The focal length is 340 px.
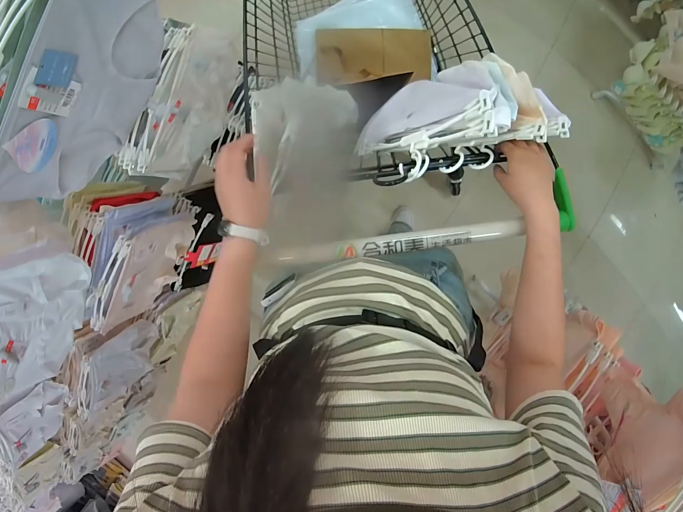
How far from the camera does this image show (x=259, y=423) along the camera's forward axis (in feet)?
0.648

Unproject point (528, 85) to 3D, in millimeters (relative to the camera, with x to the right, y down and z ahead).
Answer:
(292, -254, 417)

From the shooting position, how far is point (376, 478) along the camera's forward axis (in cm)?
17.8

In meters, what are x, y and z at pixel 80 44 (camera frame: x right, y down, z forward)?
(-0.273, -0.230, 0.232)

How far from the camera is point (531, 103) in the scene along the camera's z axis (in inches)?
15.14

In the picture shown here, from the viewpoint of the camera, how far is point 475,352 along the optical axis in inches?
15.23

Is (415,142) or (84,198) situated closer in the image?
(415,142)

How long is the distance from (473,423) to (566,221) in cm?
34.3

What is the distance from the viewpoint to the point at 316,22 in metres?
0.831

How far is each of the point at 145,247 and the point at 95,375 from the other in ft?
1.458

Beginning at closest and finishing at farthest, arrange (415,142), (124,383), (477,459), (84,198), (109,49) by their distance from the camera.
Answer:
(477,459) < (109,49) < (415,142) < (84,198) < (124,383)

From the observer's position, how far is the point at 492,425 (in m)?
0.214

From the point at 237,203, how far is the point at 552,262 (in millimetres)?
411

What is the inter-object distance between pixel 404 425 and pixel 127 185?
78.9 centimetres

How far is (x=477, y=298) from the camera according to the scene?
1.367 m

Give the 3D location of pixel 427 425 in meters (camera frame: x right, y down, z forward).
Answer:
(0.061, 0.115, 0.209)

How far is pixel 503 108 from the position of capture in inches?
14.27

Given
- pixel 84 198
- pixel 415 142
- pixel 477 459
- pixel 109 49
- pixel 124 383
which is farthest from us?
pixel 124 383

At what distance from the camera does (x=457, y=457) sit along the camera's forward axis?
0.192 metres

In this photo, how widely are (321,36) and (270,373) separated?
946 mm

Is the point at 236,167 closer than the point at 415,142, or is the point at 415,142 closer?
the point at 236,167

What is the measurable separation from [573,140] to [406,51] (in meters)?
0.875

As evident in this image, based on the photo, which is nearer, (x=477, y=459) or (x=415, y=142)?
(x=477, y=459)
